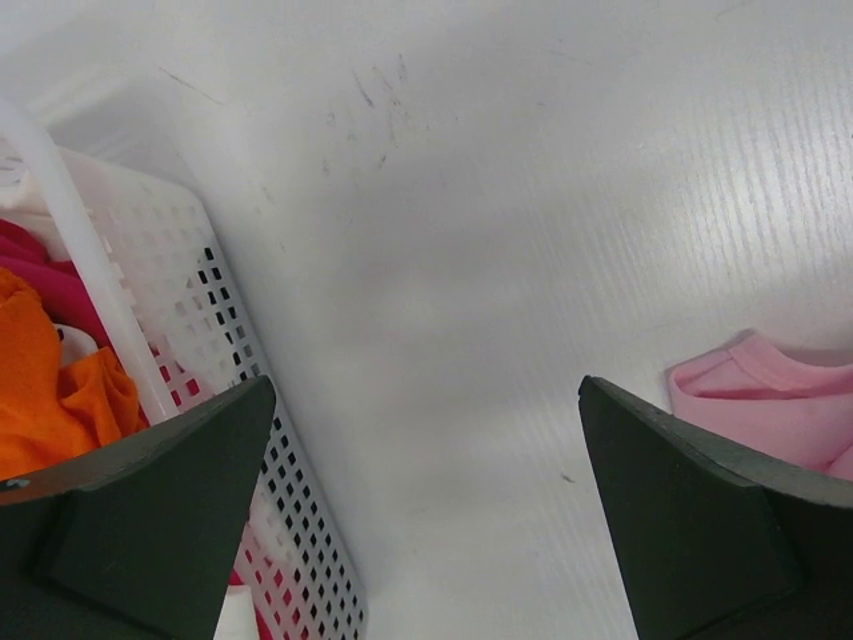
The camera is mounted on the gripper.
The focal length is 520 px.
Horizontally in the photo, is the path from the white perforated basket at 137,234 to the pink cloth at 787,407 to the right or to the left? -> Right
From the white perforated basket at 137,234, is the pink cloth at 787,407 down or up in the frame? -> Down
